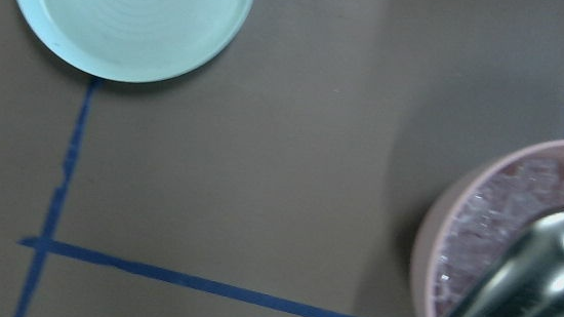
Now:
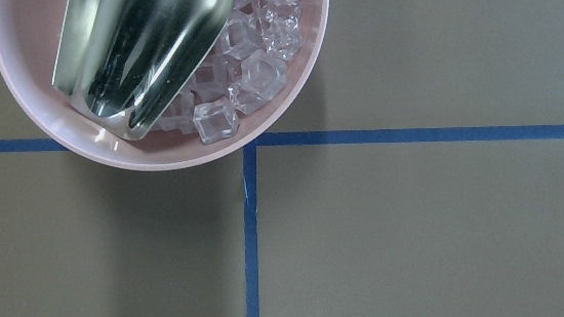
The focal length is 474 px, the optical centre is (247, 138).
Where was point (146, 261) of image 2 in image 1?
out of view
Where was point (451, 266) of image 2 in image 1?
out of view
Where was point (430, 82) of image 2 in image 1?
out of view
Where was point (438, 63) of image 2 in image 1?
out of view
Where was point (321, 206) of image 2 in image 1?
out of view
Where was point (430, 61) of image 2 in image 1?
out of view
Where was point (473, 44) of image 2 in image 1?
out of view
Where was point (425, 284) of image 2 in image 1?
out of view
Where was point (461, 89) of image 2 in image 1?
out of view
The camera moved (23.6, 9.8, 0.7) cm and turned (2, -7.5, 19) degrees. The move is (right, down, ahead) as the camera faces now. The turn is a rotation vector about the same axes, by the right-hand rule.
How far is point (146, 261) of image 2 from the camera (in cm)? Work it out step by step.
Same point in image 1: out of view, so can't triangulate
Depth by eye ~ 36.8 cm
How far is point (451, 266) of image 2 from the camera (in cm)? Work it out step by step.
Same point in image 1: out of view, so can't triangulate
Depth by eye ~ 35.1 cm
